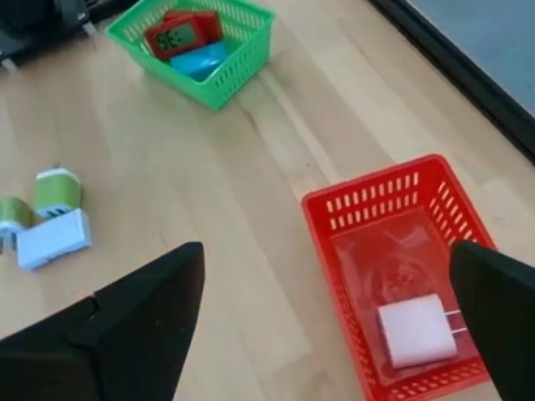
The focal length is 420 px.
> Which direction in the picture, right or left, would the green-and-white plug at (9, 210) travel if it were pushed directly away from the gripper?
left
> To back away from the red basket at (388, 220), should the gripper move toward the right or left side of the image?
left
